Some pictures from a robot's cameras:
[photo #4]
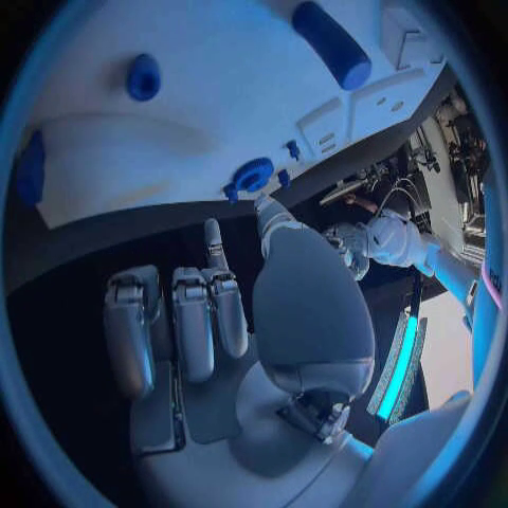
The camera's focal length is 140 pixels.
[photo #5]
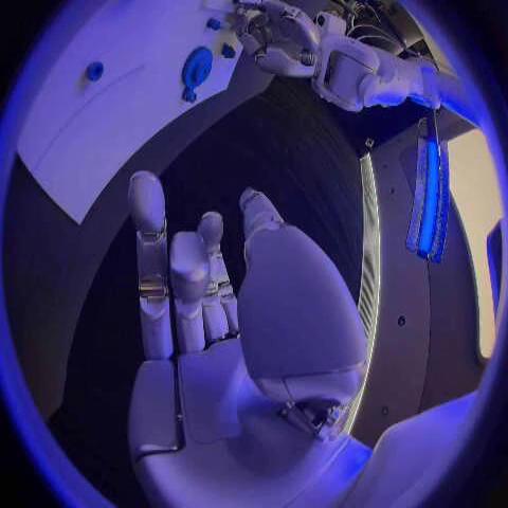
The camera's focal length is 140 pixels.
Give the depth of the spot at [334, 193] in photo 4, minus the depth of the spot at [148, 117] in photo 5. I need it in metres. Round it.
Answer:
1.25 m
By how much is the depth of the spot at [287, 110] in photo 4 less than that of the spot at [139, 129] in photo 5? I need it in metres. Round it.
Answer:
0.04 m
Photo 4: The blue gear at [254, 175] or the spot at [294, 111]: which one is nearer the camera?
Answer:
the spot at [294, 111]
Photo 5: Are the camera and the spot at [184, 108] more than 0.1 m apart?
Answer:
yes
